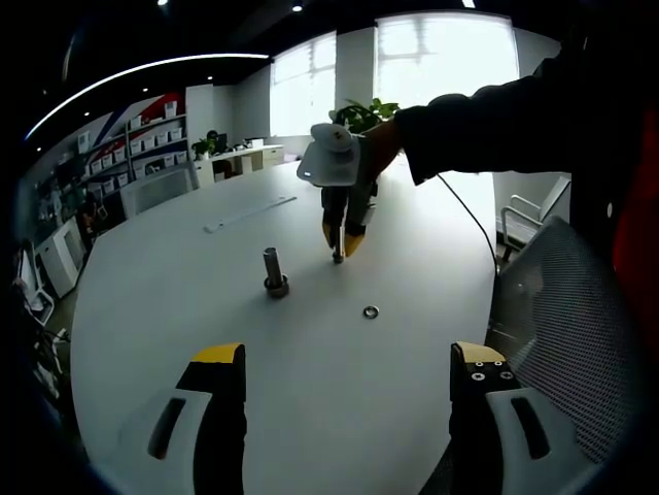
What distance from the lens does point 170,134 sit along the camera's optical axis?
3080mm

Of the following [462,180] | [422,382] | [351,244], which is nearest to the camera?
[422,382]

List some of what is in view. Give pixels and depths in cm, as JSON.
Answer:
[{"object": "white power strip", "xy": [248, 213], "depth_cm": 56.6}, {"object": "small upright bolt", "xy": [337, 253], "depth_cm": 36.3}, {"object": "large bolt", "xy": [275, 272], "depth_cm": 27.9}]

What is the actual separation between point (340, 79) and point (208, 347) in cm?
341.6

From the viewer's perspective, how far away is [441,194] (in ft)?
2.419

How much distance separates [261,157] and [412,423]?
3.539m

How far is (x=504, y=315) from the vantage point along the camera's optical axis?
25.2 cm

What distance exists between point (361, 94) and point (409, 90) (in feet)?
2.164

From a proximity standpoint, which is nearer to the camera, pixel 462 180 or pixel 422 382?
pixel 422 382

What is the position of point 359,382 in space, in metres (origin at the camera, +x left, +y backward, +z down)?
(-0.018, -0.190, 0.131)

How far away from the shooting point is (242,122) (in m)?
4.233

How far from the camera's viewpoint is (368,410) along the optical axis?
0.533ft

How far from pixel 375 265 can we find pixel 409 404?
232mm

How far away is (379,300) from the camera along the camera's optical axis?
11.45 inches

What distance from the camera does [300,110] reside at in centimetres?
326.0

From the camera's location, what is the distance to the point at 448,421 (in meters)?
0.142

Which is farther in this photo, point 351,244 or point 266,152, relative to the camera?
point 266,152

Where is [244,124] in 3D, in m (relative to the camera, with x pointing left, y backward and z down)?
(2.333, -4.230, -3.057)
